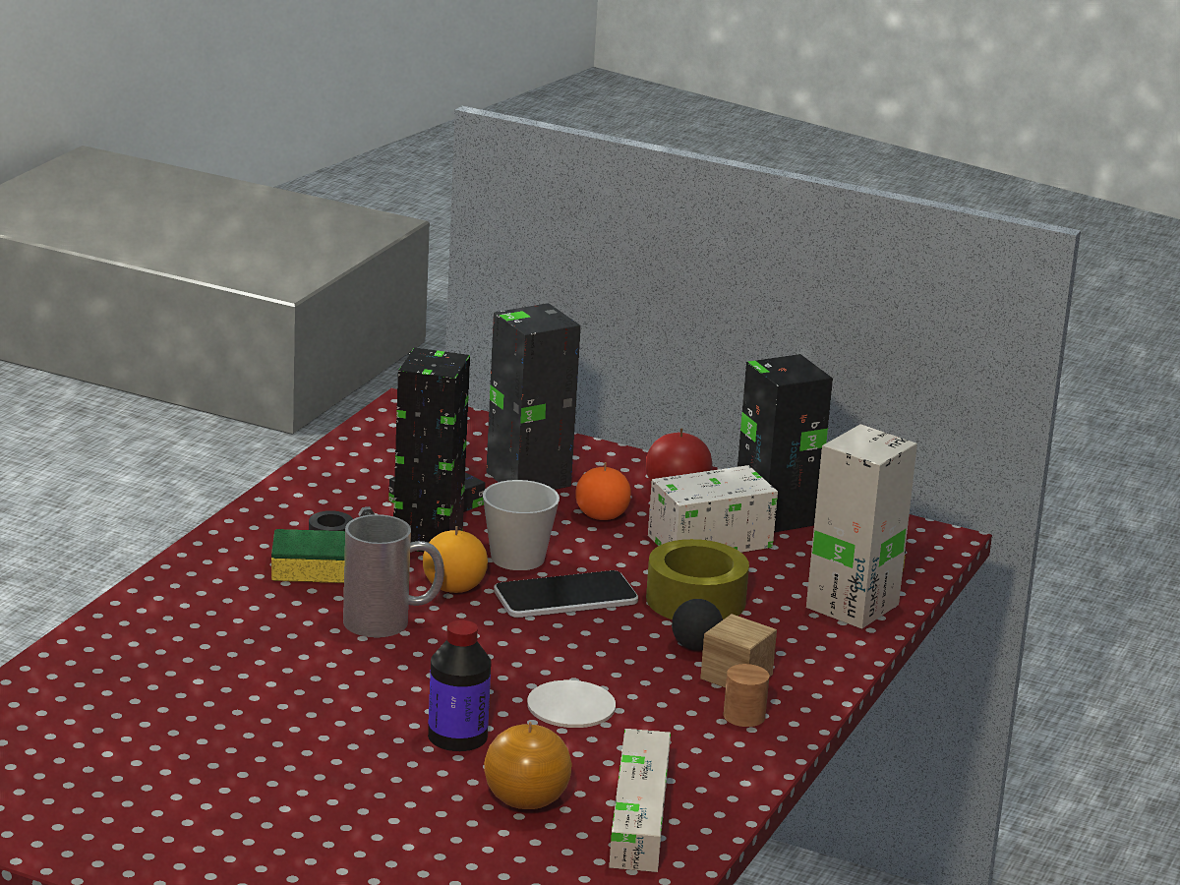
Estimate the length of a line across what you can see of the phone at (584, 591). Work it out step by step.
Physical size ≈ 14.8 cm
Edges: (501, 601), (631, 586)
Size in the image = sqrt((631 - 501)^2 + (601 - 586)^2) = 131 px
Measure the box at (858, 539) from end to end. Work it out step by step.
Physical size ≈ 21.5 cm
Edges: (849, 624), (871, 428)
Size in the image = sqrt((871 - 849)^2 + (624 - 428)^2) = 197 px
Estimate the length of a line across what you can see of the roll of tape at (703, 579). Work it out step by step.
Physical size ≈ 10.8 cm
Edges: (647, 579), (747, 579)
Size in the image = 747 - 647 = 100 px
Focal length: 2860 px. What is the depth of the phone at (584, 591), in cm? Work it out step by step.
Distance = focal length * physical size / size in the image = 2860 * 14.8 / 131 = 323.1 cm
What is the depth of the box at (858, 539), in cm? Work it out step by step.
Distance = focal length * physical size / size in the image = 2860 * 21.5 / 197 = 312.1 cm
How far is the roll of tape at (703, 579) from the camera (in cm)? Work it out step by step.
Distance = focal length * physical size / size in the image = 2860 * 10.8 / 100 = 308.9 cm
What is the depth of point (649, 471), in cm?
335.8
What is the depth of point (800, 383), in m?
3.23
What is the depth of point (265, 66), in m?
5.91
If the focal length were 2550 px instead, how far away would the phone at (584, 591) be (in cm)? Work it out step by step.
Distance = focal length * physical size / size in the image = 2550 * 14.8 / 131 = 288.1 cm
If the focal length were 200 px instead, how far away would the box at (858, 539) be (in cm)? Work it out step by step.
Distance = focal length * physical size / size in the image = 200 * 21.5 / 197 = 21.8 cm
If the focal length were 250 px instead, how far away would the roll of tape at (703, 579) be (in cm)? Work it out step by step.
Distance = focal length * physical size / size in the image = 250 * 10.8 / 100 = 27.0 cm
